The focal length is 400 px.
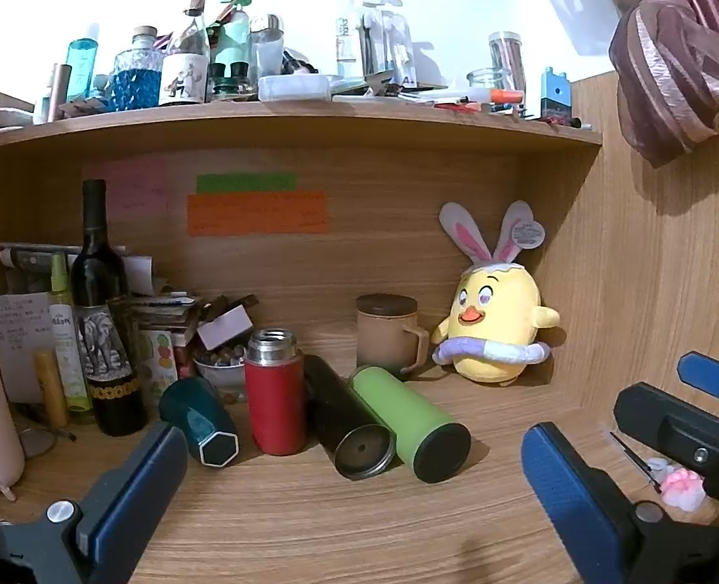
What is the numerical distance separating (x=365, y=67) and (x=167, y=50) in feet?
0.93

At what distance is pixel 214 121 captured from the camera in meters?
0.36

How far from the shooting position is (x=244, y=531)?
28.4cm

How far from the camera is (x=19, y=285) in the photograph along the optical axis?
38.9 cm

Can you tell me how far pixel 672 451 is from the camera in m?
0.09

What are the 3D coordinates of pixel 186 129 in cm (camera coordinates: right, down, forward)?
(-18.6, -17.9, 38.4)

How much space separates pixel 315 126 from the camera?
1.381ft

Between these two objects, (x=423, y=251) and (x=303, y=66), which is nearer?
(x=303, y=66)

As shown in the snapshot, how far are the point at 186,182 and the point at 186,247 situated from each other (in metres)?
0.10

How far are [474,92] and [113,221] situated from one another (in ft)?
1.75

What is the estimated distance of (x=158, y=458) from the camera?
0.282ft

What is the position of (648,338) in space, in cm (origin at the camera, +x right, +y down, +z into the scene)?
(33.2, 4.9, 37.3)

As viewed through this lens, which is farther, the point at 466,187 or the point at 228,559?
the point at 466,187

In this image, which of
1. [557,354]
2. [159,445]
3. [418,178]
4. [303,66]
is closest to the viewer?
[159,445]

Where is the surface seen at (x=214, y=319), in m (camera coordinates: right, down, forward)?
(-0.198, 0.037, 0.522)

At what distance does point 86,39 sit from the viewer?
0.36m

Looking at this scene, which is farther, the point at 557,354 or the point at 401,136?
the point at 557,354

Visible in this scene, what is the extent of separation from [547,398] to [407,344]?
8.81 inches

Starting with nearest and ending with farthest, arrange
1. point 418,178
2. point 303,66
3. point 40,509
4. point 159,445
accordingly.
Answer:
point 159,445
point 40,509
point 303,66
point 418,178

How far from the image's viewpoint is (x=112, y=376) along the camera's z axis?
15.16 inches

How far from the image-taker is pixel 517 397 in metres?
0.53

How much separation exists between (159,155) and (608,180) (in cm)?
62.1

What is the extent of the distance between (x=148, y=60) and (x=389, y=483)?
20.11 inches
